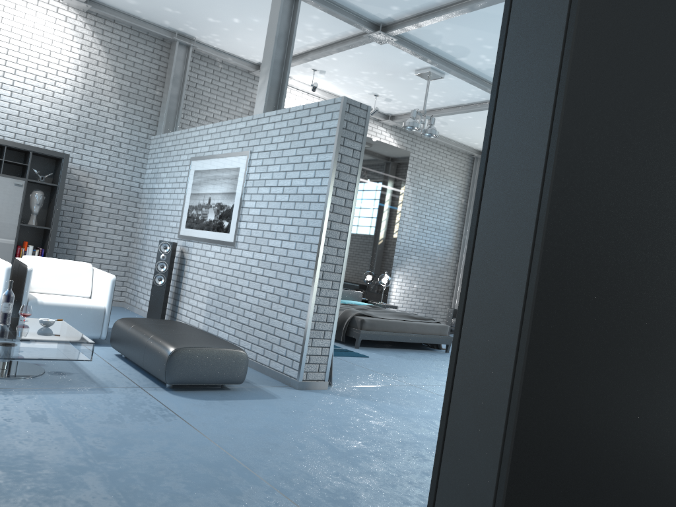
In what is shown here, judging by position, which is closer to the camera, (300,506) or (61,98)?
(300,506)

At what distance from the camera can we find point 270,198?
5.66 m

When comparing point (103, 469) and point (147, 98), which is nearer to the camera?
point (103, 469)

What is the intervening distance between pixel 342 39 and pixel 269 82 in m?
1.98

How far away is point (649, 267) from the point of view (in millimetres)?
561

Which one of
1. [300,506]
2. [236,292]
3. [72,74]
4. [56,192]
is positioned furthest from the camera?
[72,74]

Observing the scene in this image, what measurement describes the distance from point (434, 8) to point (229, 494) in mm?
5493

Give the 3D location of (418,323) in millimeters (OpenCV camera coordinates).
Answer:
(1207, 1040, 8739)

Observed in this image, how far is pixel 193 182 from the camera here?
7.07 meters

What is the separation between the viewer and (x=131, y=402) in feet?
12.4

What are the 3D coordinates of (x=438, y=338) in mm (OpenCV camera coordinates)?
(1529, 1299, 8893)

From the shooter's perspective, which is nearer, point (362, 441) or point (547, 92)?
point (547, 92)

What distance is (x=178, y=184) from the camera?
7467 mm

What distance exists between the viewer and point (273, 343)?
5273 millimetres

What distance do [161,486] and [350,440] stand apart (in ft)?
4.68

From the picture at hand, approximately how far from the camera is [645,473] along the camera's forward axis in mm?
592

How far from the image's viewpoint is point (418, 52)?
7.41 metres

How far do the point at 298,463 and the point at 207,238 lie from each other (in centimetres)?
387

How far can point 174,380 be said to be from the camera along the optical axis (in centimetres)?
418

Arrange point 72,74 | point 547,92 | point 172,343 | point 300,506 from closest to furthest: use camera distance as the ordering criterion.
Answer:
point 547,92 → point 300,506 → point 172,343 → point 72,74

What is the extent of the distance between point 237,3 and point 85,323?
13.7 feet

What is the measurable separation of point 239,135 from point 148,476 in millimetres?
4336

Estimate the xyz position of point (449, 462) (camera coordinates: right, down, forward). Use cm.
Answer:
(9, 17, 49)
